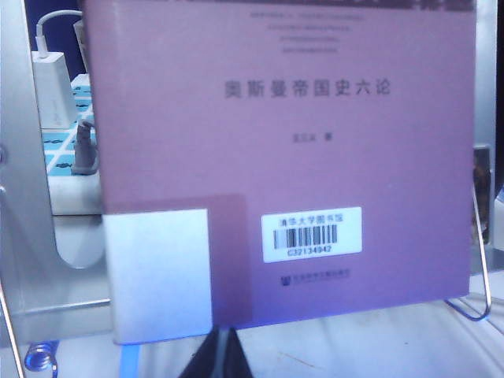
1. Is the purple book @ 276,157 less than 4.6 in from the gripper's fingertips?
yes
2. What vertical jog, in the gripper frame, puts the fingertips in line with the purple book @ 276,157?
1.2 in up
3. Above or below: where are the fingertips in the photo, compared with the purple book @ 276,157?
below
